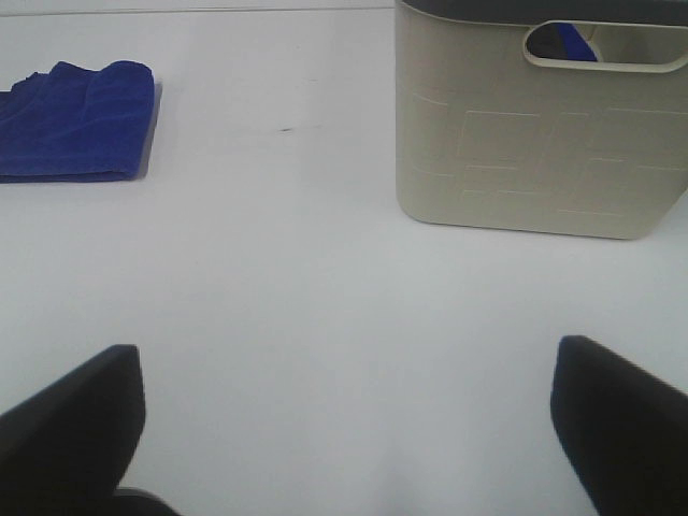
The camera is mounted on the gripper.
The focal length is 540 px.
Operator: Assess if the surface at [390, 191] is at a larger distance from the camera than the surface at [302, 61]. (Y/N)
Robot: N
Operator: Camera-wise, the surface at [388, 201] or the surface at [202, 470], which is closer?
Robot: surface at [202, 470]
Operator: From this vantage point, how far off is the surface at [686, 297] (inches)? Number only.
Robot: 16.8
